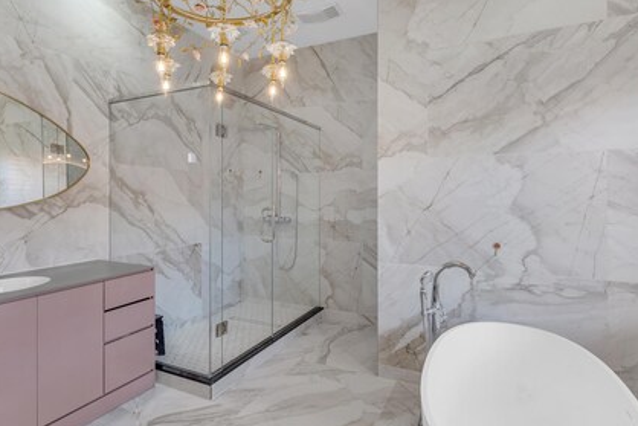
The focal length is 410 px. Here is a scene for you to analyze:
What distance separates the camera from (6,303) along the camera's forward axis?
1704mm

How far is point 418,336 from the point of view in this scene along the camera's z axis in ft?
9.56

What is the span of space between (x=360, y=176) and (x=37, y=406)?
317 centimetres

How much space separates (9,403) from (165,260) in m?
1.40

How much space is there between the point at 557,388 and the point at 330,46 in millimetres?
3364

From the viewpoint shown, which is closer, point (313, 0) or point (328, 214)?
point (313, 0)

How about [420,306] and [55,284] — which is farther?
[420,306]

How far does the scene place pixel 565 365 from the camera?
2205 millimetres

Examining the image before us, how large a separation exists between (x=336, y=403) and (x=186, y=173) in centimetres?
185

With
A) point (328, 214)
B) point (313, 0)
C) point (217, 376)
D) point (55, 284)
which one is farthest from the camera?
point (328, 214)

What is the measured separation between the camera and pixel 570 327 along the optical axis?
2600mm

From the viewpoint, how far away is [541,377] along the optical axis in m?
2.26

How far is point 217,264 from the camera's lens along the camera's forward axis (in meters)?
2.99

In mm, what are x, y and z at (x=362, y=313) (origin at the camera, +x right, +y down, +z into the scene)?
(392, 984, 4135)

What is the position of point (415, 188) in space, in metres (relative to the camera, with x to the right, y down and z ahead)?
(0.63, -0.17, 2.88)

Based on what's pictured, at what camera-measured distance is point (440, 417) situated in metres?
1.79

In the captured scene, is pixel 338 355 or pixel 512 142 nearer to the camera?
pixel 512 142

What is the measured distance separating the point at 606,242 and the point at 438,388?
139cm

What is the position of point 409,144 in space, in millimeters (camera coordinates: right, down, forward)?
(591, -469, 2875)

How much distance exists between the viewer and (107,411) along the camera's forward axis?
2247mm

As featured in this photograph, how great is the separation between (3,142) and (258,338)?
226cm

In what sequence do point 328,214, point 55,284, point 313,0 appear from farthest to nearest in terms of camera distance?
point 328,214 > point 313,0 > point 55,284

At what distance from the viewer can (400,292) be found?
2944mm
